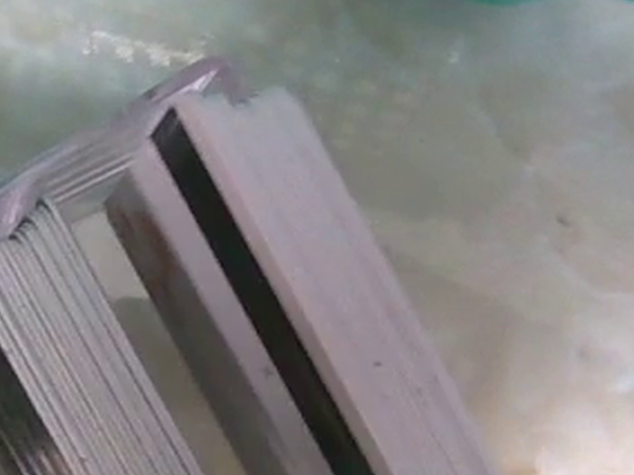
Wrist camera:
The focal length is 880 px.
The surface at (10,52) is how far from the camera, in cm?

18.9 centimeters

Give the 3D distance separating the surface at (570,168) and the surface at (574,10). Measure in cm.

3.5 centimeters

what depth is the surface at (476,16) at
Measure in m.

0.200 meters

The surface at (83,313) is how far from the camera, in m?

0.121 meters

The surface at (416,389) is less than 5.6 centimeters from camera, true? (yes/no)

no

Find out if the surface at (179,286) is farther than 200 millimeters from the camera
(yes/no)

no

